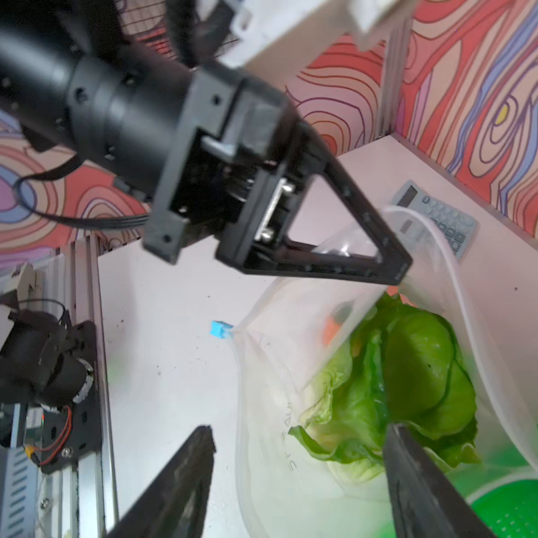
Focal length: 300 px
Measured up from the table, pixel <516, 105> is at 14.8 centimetres.
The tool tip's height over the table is 31.8 centimetres.
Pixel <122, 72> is 38.0 centimetres above the table.
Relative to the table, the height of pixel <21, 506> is 0.0 centimetres.
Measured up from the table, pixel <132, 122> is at 36.8 centimetres.
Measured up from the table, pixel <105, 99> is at 37.5 centimetres.
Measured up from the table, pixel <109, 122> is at 36.9 centimetres.
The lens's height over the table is 42.3 centimetres.
